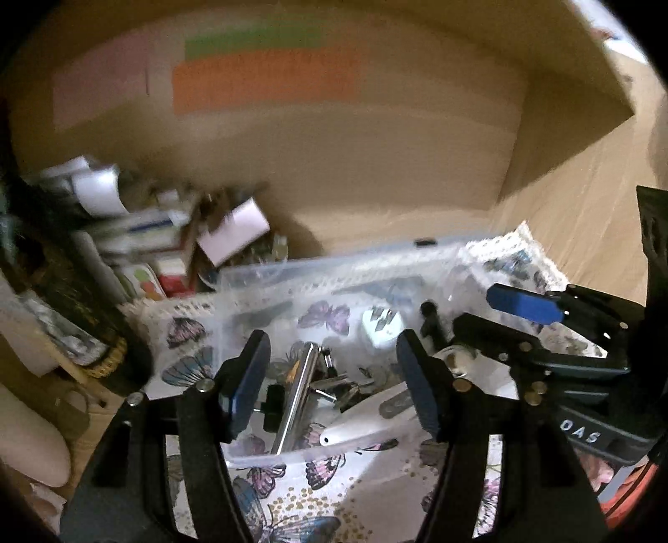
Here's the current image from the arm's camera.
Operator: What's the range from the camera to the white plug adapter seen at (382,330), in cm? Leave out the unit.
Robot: 23.0
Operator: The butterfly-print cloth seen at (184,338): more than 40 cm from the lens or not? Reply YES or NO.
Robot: NO
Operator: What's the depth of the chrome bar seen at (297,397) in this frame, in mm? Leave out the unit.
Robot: 181
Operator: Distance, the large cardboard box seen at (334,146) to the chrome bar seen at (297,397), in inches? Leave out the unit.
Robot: 10.5
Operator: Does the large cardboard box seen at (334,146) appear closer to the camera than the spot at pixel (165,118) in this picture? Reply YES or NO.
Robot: NO
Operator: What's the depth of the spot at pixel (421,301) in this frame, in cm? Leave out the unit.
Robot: 29.5
